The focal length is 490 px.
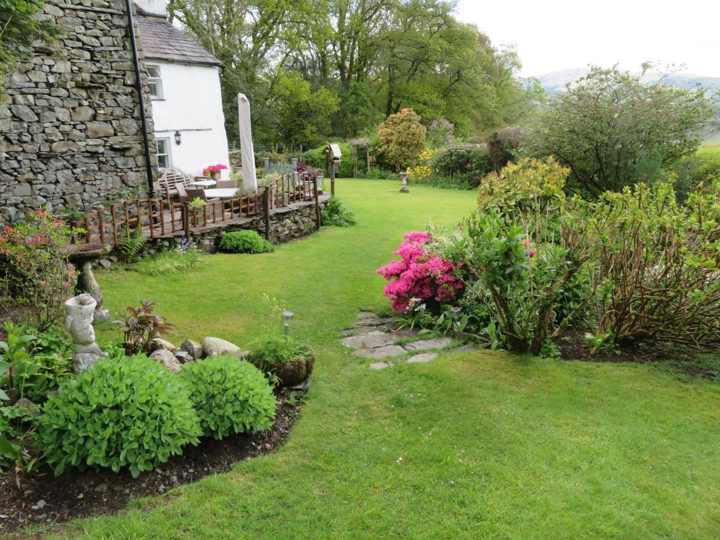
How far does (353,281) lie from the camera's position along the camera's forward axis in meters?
8.86

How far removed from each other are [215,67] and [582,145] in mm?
13957

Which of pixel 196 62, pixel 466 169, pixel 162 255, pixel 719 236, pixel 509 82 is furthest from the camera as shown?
pixel 509 82

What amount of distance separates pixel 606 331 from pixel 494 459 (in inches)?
113

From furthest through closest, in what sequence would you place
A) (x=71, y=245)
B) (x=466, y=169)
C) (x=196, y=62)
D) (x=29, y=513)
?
(x=466, y=169), (x=196, y=62), (x=71, y=245), (x=29, y=513)

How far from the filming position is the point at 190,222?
10.4m

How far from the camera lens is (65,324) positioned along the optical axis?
12.8ft

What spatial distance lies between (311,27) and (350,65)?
218 inches

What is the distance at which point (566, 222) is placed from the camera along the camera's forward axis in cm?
569

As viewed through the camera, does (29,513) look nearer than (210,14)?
Yes

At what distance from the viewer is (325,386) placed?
489 centimetres

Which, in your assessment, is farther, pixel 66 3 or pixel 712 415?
pixel 66 3

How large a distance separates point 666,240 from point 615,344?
4.57 ft

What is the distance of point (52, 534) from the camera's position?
284 cm

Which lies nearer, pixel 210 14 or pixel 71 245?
pixel 71 245

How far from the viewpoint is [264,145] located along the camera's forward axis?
32.4 metres

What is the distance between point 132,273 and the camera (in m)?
8.37

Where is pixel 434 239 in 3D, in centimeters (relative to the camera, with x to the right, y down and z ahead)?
(117, -49, 772)

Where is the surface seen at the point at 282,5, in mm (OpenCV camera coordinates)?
(-4609, -15678, 29062)

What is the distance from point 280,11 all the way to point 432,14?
10.6 metres

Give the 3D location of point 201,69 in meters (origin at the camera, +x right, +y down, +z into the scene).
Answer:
(-5.97, -7.55, 18.42)

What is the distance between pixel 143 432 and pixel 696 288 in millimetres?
5271

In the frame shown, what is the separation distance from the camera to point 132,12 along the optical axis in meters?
9.35
